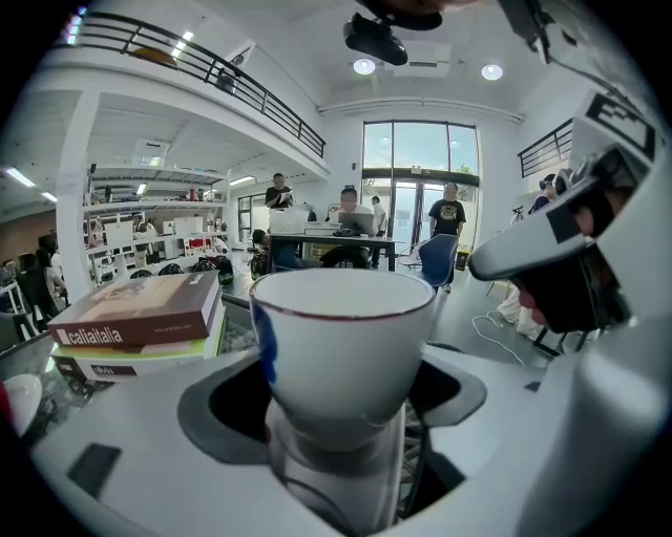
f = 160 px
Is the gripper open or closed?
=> Open, around a cup
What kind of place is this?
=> It is a bright, high-ceilinged indoor workspace with white walls, shelves and a balcony.
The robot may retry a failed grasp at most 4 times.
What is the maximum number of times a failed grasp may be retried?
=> 4 times
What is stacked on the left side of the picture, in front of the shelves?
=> It is a small stack of books, with a brown one on top.
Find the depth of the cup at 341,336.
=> 0.06 metres or so.
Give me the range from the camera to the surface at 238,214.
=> Depth: 6.90 metres.
